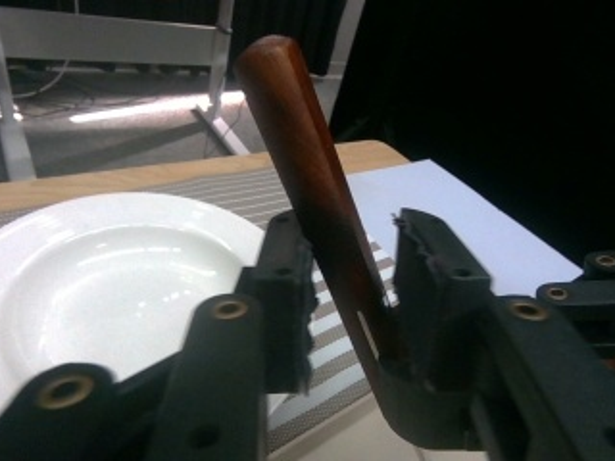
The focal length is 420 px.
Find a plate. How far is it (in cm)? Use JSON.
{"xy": [79, 287], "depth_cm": 27.9}
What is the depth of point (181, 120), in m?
1.80
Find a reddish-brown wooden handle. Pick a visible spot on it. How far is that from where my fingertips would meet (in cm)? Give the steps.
Where the fingertips would meet: pixel (350, 258), depth ≈ 11.4 cm
Reddish-brown wooden handle: pixel (327, 225), depth ≈ 11.0 cm
Forward = object depth - fingertip depth = 11.0 - 11.4 = -0.4 cm
Right of the fingertips ≈ -0.6 cm
Down from the fingertips ≈ -0.9 cm
Straight-line distance = √(forward² + right² + down²) = √((-0.4)² + (-0.6)² + (-0.9)²) = 1.2 cm
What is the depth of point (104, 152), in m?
1.48
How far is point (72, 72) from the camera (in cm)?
186.5
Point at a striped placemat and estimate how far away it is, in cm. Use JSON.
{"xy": [248, 193], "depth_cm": 43.4}
